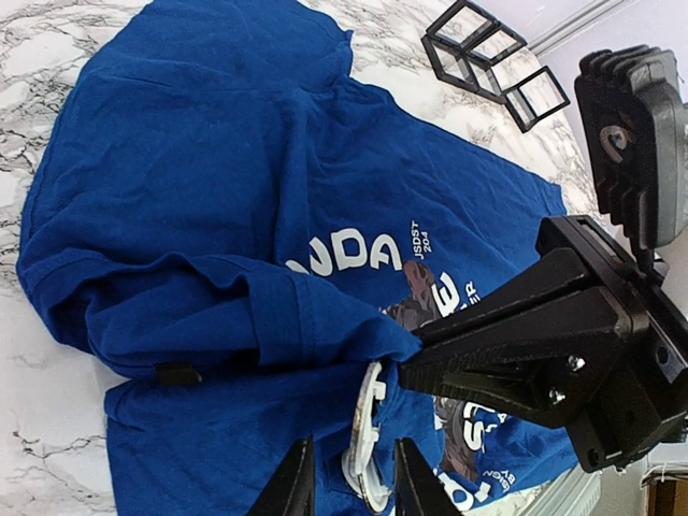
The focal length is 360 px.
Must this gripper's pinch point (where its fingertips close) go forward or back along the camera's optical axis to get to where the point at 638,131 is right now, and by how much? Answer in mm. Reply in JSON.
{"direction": "back", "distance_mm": 25}

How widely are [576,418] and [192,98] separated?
27.0cm

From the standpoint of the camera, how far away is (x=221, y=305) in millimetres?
129

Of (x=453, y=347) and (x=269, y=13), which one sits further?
(x=269, y=13)

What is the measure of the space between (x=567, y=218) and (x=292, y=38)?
0.253 meters

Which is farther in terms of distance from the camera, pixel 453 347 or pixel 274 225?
pixel 274 225

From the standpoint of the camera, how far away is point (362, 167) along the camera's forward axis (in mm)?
264

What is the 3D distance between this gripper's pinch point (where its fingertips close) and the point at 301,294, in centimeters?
6.0

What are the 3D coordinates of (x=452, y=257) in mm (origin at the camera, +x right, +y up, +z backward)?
(85, 6, -297)

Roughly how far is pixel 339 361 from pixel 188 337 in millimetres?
56

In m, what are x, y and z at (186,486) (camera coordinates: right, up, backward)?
(-0.085, -0.114, -0.150)

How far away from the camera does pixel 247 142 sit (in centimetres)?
21.8

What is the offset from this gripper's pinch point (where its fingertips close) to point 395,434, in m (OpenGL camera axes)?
(0.017, -0.018, -0.046)

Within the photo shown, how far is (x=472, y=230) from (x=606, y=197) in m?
0.228

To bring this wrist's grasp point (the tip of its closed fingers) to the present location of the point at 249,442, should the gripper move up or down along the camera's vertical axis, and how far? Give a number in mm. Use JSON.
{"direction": "down", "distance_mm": 41}

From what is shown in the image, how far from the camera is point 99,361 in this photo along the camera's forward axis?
0.487 ft

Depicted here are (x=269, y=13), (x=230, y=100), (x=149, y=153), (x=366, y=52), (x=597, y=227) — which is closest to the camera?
(x=597, y=227)

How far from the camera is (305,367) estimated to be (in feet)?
0.443

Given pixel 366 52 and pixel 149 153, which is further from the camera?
pixel 366 52

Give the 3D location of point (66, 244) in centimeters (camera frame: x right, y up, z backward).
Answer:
(-14.0, 1.0, -14.0)

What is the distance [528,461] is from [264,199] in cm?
28.2

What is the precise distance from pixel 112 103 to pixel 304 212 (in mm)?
140

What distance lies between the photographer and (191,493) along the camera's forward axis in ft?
0.493

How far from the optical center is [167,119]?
0.191m

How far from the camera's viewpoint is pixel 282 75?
246 millimetres

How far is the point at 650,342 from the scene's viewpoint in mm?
92

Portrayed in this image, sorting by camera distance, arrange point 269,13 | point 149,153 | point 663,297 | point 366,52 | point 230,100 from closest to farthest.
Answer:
point 663,297 → point 149,153 → point 230,100 → point 269,13 → point 366,52
